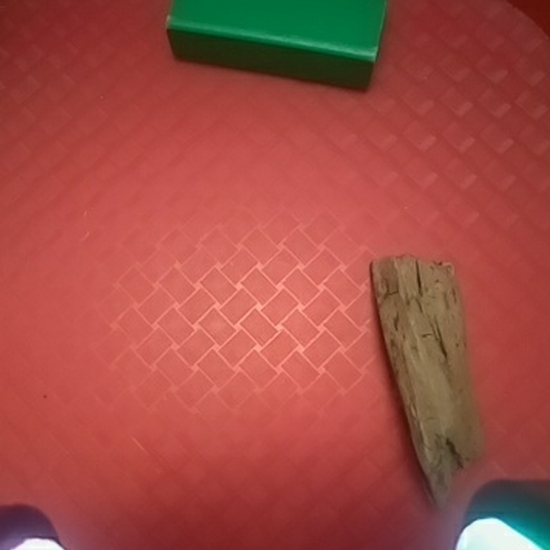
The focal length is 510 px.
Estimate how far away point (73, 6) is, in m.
0.16
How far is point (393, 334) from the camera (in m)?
0.13
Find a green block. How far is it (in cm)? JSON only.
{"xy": [297, 22], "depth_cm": 13.9}
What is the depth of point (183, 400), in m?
0.14
